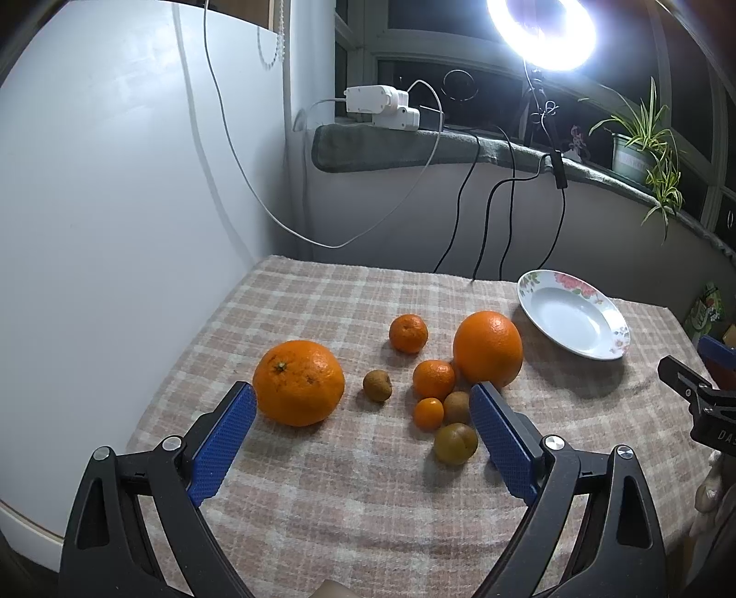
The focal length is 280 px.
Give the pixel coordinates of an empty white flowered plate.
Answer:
(612,343)

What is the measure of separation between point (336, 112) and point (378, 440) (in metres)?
0.80

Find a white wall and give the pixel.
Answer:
(115, 207)

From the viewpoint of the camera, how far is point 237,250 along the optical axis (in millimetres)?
363

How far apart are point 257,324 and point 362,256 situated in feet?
0.98

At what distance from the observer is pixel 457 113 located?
3.300ft

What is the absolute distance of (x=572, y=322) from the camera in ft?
0.98

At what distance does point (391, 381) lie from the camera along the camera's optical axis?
0.25m

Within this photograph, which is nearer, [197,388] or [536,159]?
[197,388]

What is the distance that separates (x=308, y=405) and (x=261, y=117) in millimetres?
408

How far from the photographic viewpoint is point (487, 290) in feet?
1.21

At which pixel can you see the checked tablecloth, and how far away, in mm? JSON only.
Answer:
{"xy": [359, 497], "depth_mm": 165}

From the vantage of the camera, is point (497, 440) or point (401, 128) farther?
point (401, 128)

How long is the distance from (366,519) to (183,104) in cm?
39.9

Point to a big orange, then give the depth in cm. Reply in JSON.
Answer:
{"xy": [298, 383], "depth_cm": 18.9}

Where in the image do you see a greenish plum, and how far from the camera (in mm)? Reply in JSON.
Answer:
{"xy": [456, 443], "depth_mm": 172}

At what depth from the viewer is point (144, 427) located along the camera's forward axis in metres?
0.19

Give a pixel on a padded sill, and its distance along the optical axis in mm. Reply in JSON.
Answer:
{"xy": [441, 154], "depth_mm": 409}

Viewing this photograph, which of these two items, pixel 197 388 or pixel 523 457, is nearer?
pixel 523 457

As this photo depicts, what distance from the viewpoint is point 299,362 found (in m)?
0.20

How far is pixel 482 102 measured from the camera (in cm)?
92.7

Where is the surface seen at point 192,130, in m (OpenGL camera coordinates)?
(-0.183, 0.188, -0.219)

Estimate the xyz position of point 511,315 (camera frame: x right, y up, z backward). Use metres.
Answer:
(0.188, -0.012, -0.323)
